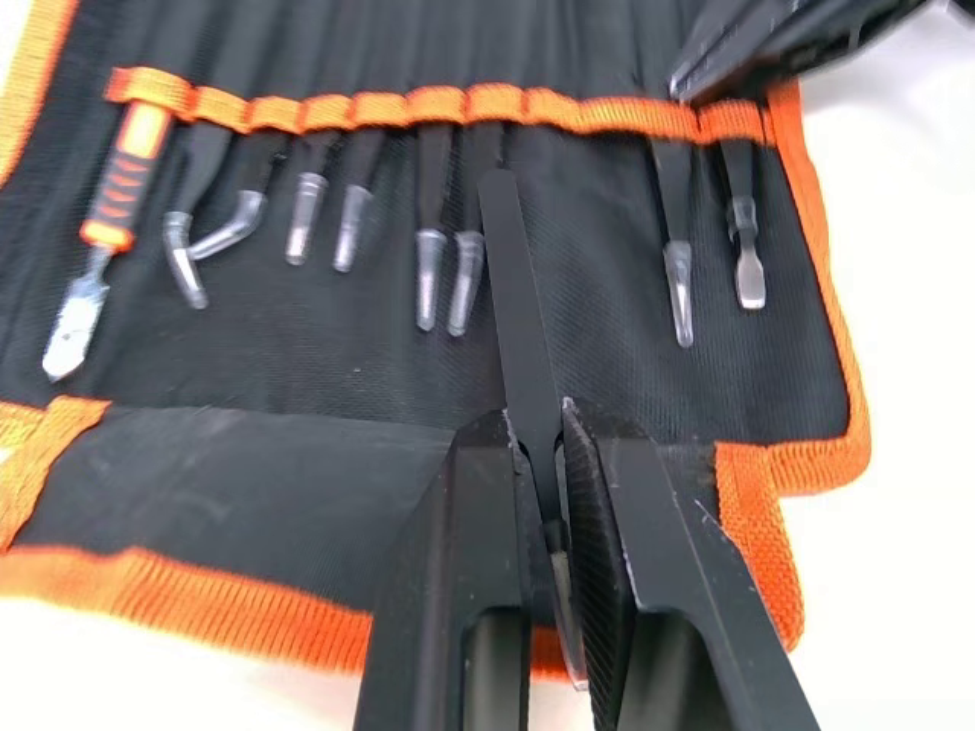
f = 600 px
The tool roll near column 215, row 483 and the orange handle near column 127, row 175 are 9.0 cm apart.
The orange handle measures 1.2 cm across.
